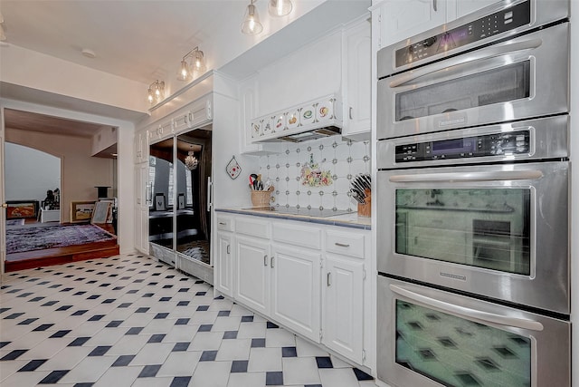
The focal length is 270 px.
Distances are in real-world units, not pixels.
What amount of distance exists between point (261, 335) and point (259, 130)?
5.94 feet

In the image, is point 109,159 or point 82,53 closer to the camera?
point 82,53

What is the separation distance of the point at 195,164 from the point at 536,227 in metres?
3.01

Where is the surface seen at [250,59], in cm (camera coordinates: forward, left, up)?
(261, 38, 130)

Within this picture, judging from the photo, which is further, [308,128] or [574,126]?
[308,128]

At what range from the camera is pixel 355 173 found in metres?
2.37

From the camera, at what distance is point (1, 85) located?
3176 mm

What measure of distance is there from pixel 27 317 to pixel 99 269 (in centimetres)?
145

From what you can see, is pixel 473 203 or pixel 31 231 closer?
pixel 473 203

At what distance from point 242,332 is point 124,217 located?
11.8 feet

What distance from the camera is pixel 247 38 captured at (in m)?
2.45

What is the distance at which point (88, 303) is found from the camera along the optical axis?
268 centimetres

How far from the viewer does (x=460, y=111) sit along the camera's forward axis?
1.23m

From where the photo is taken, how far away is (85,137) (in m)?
8.17

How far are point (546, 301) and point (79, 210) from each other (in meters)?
10.6

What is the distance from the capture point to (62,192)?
8219 millimetres

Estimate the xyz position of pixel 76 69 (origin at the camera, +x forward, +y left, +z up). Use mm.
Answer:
(3637, 2890, 1681)

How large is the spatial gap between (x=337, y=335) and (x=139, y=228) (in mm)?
4009

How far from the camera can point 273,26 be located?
2199mm

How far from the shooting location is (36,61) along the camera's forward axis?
3.33 m

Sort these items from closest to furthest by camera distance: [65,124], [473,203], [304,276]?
1. [473,203]
2. [304,276]
3. [65,124]

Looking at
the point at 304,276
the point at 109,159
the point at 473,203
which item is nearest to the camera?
the point at 473,203

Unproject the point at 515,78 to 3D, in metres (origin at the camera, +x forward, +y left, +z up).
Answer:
(1.09, -0.92, 0.47)
